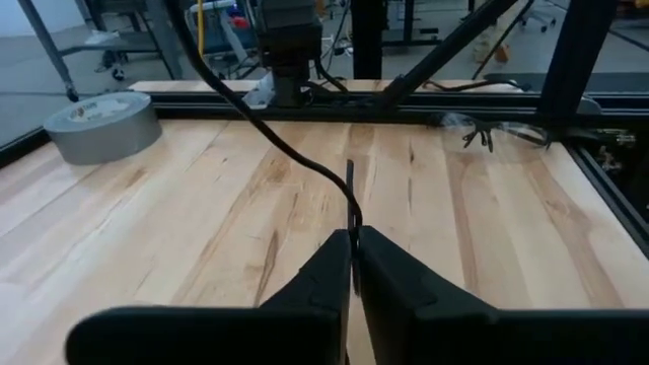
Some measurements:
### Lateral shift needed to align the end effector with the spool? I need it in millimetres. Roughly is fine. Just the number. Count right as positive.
-294

